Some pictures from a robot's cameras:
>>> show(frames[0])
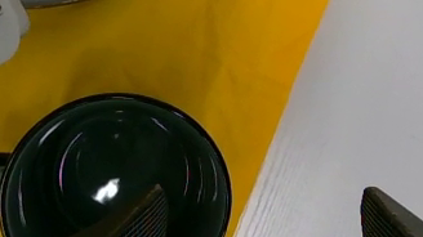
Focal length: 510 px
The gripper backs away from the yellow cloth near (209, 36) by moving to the right.
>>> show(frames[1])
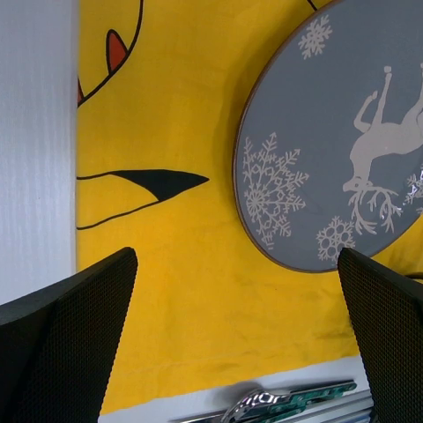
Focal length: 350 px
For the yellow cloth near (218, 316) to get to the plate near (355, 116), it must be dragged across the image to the right.
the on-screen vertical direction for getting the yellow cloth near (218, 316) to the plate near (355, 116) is up
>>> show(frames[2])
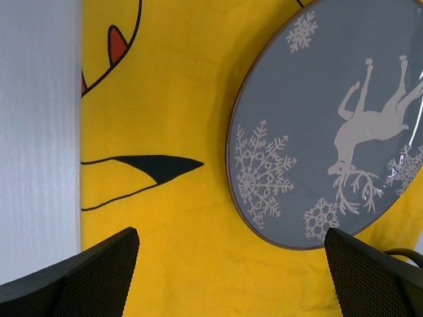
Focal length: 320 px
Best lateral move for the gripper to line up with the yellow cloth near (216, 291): left.
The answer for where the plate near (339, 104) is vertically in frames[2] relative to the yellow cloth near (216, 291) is up.
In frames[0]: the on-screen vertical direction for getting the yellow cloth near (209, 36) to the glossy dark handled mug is down
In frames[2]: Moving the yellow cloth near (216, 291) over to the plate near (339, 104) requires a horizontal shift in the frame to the right.
